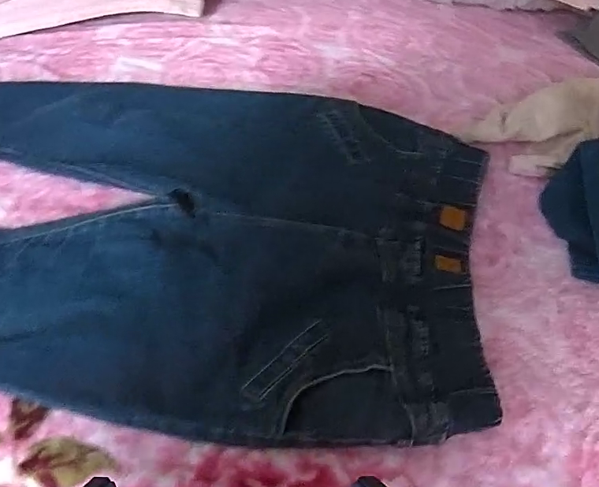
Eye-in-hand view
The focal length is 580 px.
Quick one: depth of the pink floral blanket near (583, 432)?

16.4 inches.

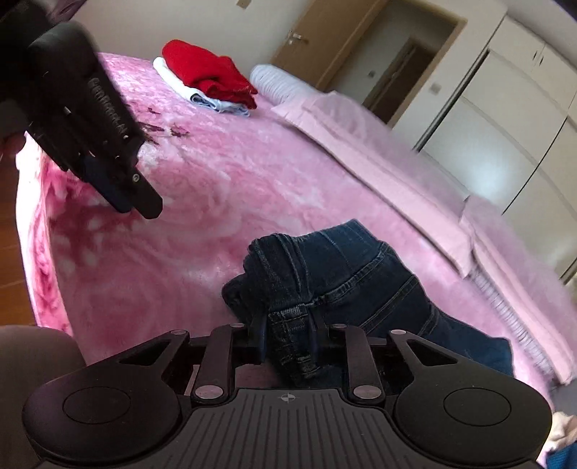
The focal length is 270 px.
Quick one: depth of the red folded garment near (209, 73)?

19.2 inches.

